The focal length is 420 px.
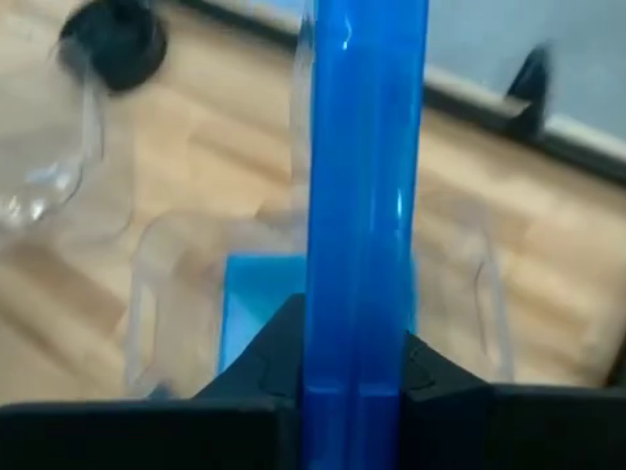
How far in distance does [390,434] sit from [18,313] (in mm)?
484

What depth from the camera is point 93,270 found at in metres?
0.425

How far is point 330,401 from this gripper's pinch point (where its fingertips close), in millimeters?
50

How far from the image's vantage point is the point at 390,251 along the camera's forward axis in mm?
59

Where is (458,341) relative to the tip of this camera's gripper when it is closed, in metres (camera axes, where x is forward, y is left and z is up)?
(0.266, -0.123, -0.074)

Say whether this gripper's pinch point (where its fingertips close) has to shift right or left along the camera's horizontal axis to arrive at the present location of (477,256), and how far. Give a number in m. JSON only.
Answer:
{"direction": "right", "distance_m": 0.147}

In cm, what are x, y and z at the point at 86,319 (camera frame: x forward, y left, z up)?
(41.1, 23.0, -8.6)

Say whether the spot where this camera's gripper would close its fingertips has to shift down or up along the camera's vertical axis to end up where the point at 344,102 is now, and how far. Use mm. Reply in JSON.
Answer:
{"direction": "up", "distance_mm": 37}

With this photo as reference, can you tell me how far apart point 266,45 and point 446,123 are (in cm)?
21.9

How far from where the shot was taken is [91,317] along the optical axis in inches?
16.17

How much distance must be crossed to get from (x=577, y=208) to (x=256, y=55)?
0.362 metres

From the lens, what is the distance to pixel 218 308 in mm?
403

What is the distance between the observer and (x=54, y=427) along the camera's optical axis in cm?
3.4

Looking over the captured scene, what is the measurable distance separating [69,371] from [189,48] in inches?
14.90

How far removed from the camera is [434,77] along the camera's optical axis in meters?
0.449

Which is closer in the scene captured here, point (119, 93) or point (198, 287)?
point (198, 287)

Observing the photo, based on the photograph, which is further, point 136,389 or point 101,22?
point 101,22

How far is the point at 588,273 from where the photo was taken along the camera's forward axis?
382mm

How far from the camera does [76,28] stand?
0.473 m

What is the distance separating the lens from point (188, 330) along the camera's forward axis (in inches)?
15.72

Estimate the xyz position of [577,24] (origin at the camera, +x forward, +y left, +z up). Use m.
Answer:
(0.451, -0.270, 0.216)

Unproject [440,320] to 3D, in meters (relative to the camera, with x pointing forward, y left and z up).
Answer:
(0.382, -0.111, -0.076)

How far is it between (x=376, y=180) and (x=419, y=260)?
35.4cm

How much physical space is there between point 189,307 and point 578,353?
0.344 meters

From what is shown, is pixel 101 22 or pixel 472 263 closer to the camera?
pixel 472 263
